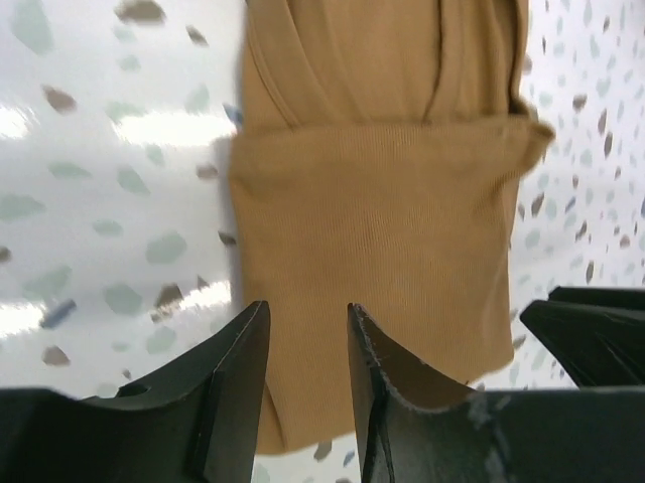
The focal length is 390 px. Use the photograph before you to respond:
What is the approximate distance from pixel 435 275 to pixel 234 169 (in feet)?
0.441

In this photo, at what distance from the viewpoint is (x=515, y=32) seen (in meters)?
0.245

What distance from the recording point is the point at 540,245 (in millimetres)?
331

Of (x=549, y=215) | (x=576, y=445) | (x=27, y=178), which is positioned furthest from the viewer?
(x=549, y=215)

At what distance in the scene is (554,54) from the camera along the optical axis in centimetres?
29.8

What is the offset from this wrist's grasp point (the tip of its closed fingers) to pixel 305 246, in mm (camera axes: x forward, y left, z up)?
(61, 4, 24)

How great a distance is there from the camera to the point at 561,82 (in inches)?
12.12

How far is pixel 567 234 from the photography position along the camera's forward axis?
34.7 cm

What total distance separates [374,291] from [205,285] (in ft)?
0.310

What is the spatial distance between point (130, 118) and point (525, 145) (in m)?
0.222

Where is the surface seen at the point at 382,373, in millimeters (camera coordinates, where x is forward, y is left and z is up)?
(82, -11, -27)

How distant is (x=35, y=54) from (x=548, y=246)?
365 mm

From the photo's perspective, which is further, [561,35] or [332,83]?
[561,35]

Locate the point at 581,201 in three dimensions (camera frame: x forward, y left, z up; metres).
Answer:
(0.348, -0.225, 0.039)

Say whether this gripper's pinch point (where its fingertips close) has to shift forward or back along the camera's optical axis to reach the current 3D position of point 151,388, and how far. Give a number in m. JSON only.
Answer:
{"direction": "back", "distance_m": 0.078}

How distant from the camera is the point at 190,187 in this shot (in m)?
0.192

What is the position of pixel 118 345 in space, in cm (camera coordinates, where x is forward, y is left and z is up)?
(18.9, 10.2, -4.9)

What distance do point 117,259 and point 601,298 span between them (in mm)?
245

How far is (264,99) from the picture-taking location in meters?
0.191

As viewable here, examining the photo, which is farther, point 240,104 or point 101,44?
point 240,104

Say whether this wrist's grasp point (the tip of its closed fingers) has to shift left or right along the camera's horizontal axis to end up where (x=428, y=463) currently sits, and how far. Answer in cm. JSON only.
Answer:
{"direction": "right", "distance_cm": 2.1}

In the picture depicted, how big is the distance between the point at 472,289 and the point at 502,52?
0.152 meters

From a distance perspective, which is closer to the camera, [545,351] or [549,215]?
[549,215]

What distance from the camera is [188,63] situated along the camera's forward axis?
0.182m

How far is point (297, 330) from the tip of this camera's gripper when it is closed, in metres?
0.069

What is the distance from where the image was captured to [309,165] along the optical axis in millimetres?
200

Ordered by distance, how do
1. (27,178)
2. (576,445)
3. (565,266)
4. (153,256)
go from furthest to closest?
(565,266) → (153,256) → (27,178) → (576,445)
